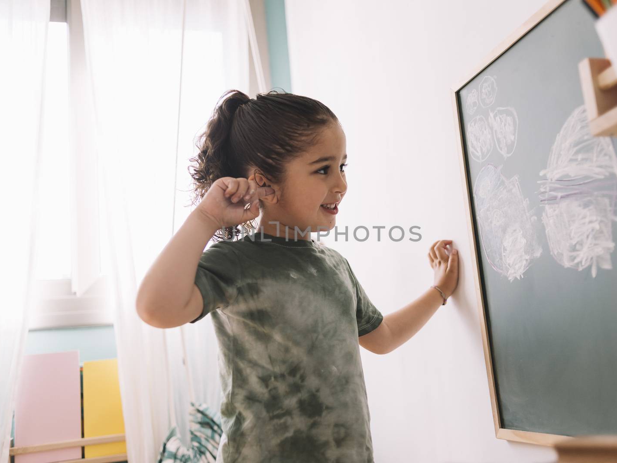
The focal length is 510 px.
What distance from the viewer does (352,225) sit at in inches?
56.8

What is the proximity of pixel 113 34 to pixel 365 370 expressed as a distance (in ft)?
4.40

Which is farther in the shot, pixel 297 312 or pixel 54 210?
pixel 54 210

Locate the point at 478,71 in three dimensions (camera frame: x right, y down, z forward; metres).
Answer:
(0.25, -0.24, 0.76)

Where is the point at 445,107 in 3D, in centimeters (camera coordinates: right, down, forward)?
(24, -21, 89)

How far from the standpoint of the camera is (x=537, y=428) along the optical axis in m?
0.68

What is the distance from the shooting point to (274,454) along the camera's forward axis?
2.46ft

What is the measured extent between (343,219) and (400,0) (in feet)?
2.18

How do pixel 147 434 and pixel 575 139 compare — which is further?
pixel 147 434

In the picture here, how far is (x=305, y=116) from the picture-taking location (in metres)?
0.87

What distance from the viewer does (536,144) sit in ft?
2.12

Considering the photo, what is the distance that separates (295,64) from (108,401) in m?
1.29

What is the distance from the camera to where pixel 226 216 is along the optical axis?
30.4 inches

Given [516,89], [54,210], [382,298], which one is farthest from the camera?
[54,210]

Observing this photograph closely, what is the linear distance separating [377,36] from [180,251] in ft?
2.44

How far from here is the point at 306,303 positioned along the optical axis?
81 centimetres

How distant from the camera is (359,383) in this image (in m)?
0.84

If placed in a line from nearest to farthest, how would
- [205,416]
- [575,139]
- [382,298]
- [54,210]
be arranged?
[575,139], [382,298], [205,416], [54,210]

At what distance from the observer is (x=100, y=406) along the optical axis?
1610mm

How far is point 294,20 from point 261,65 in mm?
229

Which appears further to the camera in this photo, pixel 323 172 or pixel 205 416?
pixel 205 416

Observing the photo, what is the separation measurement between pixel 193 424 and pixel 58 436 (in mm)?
414

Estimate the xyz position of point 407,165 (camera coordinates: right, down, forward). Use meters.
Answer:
(0.20, -0.13, 1.03)
